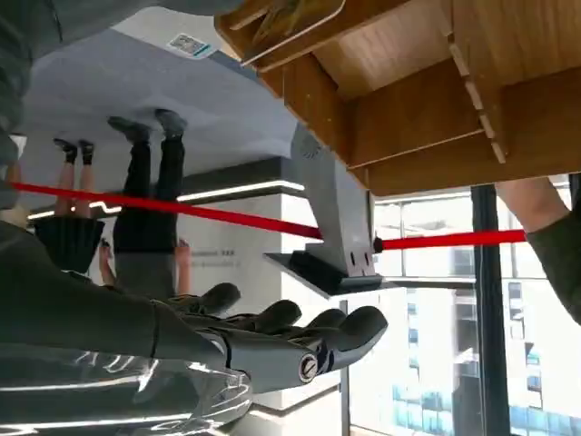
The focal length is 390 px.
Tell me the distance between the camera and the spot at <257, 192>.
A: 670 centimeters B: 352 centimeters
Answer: B
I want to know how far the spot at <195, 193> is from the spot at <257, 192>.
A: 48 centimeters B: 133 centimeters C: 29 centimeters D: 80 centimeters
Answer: D
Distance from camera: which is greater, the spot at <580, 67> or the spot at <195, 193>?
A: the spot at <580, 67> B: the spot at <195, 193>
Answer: B
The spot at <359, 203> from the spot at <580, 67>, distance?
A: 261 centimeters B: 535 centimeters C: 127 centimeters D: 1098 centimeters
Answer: C
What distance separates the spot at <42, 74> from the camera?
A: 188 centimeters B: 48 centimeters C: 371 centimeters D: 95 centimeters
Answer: A
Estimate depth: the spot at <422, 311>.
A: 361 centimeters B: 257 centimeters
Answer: A
